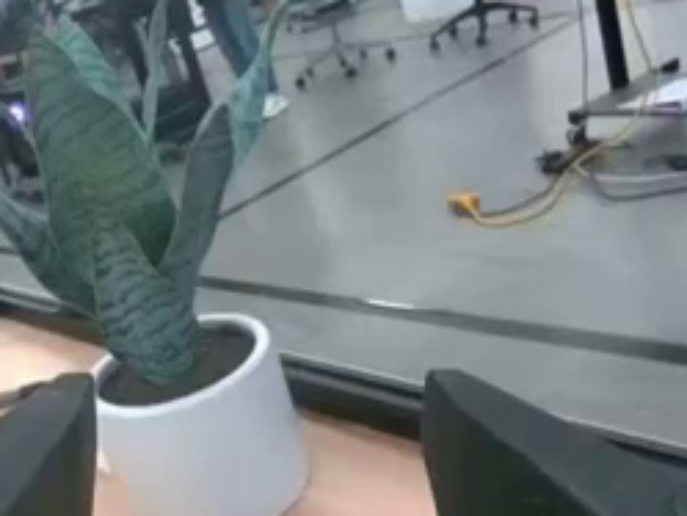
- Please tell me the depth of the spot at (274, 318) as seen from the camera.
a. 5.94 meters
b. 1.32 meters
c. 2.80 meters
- c.
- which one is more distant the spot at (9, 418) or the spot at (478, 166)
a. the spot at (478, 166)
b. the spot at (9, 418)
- a.
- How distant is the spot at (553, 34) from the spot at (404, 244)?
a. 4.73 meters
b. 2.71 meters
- b.
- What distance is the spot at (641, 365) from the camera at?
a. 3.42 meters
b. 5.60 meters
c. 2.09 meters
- c.
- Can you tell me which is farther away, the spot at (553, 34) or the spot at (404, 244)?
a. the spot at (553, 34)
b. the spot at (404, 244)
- a.
